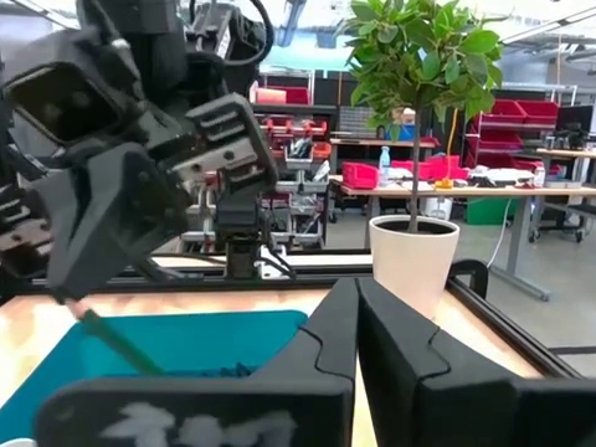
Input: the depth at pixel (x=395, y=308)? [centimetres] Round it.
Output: Roughly 8 cm from the viewpoint.
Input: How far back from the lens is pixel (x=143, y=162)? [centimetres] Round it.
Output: Looks like 21 cm.
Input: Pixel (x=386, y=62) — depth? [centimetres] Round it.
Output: Around 52 cm.
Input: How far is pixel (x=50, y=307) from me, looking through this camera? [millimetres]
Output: I'd estimate 612 mm.
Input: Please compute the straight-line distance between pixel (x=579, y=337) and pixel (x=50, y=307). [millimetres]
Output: It comes to 2599 mm.
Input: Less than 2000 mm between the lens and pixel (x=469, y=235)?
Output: nope
